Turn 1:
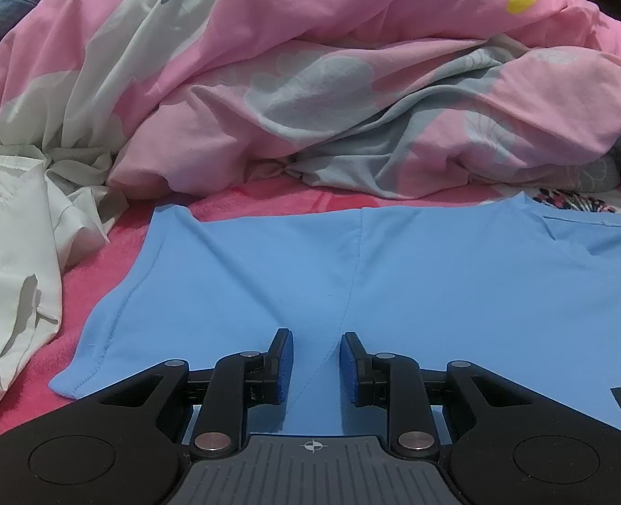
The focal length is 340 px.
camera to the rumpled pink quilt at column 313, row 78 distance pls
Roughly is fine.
About 256 millimetres.

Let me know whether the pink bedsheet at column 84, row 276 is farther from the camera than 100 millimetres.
Yep.

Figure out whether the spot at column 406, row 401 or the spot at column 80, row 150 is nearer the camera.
The spot at column 406, row 401.

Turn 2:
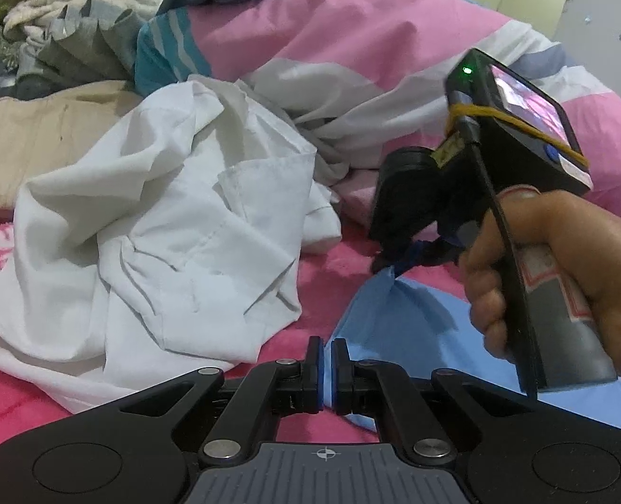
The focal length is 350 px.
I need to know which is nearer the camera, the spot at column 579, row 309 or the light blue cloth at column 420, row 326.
The spot at column 579, row 309.

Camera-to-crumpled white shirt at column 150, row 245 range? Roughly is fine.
About 193 millimetres.

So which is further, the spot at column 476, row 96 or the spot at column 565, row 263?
The spot at column 476, row 96.

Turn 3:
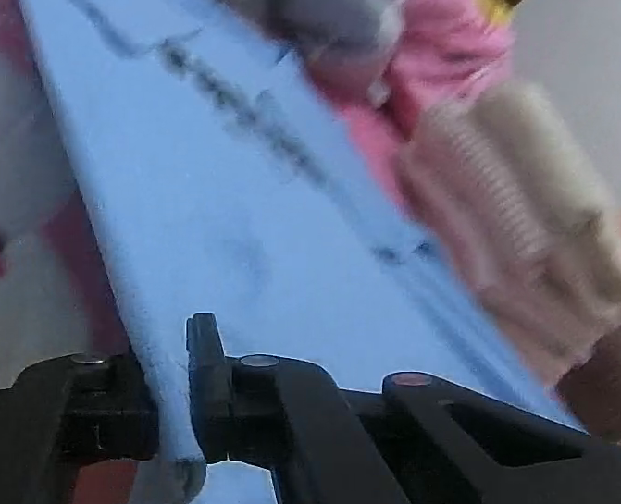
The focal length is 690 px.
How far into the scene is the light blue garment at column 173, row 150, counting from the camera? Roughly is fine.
About 360 millimetres.

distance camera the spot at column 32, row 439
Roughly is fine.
About 80 millimetres.

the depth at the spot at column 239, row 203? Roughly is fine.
About 387 millimetres.

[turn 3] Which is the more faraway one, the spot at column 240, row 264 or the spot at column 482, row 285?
The spot at column 482, row 285.

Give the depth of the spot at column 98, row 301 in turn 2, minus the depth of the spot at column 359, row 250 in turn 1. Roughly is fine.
-57 millimetres.

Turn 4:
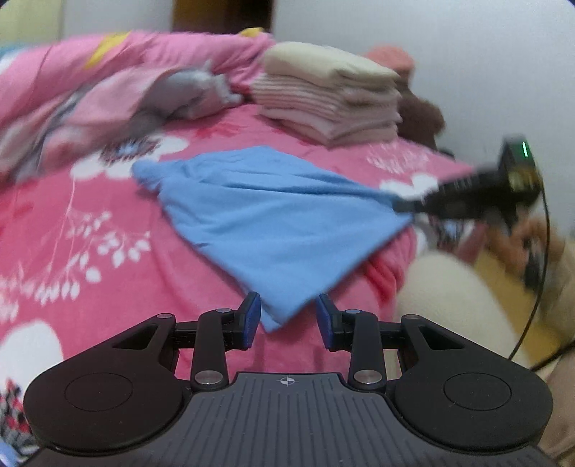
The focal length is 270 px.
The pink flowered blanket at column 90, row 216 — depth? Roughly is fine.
About 282 millimetres.

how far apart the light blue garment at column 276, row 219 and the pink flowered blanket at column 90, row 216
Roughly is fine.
About 247 millimetres.

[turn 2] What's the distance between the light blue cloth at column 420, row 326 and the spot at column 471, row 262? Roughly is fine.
About 107 millimetres.

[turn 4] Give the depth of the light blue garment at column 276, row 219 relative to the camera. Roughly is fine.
About 269 millimetres.

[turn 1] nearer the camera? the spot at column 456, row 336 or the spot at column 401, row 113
The spot at column 456, row 336.

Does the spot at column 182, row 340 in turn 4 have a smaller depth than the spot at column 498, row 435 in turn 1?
Nope.

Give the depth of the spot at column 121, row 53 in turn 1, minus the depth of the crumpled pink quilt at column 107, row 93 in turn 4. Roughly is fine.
-205 millimetres.

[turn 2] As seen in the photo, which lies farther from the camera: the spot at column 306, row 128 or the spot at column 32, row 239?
The spot at column 306, row 128.

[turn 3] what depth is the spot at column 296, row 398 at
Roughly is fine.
About 100 millimetres.

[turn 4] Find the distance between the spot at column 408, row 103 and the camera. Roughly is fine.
About 685 millimetres.

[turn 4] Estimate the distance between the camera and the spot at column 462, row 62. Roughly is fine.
About 957 millimetres.

